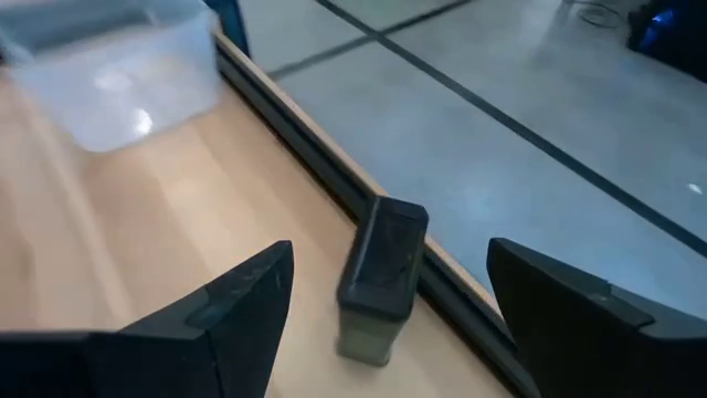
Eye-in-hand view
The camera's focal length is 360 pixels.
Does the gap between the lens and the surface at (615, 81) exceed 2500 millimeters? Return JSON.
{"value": false}
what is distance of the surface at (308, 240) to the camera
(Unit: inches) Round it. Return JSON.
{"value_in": 10}
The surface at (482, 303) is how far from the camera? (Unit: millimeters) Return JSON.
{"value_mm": 207}
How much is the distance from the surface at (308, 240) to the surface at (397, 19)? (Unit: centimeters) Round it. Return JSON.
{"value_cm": 231}
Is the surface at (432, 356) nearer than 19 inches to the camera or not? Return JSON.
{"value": true}
